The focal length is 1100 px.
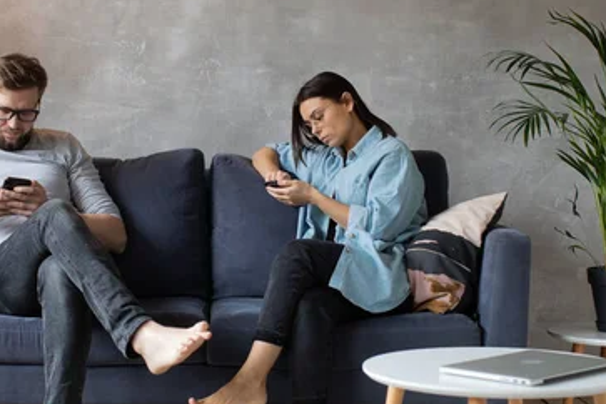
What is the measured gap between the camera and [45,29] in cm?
390

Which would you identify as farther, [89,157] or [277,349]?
[89,157]

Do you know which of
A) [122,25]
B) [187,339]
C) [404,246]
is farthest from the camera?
[122,25]

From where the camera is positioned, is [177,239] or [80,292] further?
[177,239]

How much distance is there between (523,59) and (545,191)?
19.2 inches

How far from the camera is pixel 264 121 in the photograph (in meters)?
3.97

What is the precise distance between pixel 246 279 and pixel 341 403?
0.61 metres

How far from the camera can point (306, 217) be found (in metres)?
3.42

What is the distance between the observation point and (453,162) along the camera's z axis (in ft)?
13.2

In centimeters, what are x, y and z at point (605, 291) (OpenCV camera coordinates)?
(90, 27, 336)

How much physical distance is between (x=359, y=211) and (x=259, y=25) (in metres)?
1.03

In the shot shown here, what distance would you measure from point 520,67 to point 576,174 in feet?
1.45

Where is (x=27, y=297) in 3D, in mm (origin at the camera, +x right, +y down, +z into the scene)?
(-759, 265, 2996)

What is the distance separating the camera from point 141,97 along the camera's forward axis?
3933 millimetres

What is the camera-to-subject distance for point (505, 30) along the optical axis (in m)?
4.00

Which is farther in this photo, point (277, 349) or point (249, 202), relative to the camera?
point (249, 202)

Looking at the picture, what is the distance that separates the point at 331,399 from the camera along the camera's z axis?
3030 mm

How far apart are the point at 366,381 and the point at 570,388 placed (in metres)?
0.93

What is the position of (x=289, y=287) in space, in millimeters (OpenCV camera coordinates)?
(-36, 230, 2954)

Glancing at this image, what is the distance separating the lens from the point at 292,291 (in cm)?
295

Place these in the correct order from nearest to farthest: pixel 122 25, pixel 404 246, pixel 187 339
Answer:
pixel 187 339
pixel 404 246
pixel 122 25

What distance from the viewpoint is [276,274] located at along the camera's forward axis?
299cm

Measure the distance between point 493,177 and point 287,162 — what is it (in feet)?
2.89
